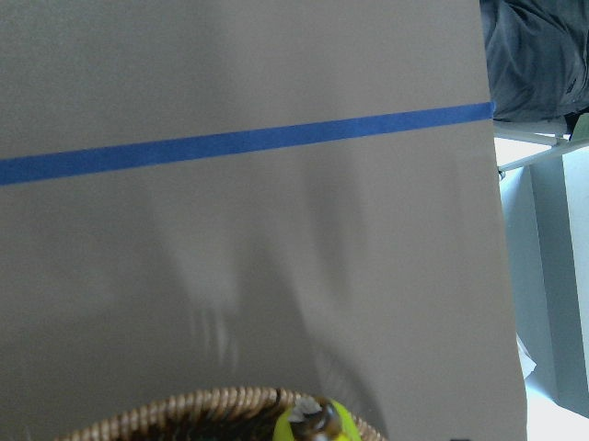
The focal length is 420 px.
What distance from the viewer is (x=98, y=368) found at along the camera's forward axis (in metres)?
0.183

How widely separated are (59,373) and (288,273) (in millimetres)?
110

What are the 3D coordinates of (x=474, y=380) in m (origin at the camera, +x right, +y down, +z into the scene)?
(0.113, 0.102, 0.266)

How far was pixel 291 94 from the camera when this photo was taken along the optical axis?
21.3cm

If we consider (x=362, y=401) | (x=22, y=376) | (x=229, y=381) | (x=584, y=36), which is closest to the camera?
(x=22, y=376)

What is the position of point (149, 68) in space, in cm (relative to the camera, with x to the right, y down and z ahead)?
(-6.4, -6.7, 18.7)

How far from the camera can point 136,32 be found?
18.5 cm

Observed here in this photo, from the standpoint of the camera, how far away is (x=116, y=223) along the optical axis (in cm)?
18.4

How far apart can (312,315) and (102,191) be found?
0.386ft

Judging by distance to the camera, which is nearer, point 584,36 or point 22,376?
point 22,376

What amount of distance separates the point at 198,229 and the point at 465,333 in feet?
0.579

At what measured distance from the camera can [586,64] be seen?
71.4cm

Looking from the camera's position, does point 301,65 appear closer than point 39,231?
No

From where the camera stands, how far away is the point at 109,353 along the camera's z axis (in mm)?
185

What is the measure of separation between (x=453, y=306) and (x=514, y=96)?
589 millimetres

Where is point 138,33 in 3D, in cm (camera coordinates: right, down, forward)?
(-6.8, -8.1, 18.5)

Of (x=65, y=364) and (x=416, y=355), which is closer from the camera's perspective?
(x=65, y=364)

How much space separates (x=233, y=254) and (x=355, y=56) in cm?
12.3

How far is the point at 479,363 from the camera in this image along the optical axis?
0.878 feet

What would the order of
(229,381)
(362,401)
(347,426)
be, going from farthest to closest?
(362,401), (229,381), (347,426)

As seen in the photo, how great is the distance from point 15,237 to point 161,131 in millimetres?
73

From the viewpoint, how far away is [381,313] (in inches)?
9.38

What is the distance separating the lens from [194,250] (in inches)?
7.77
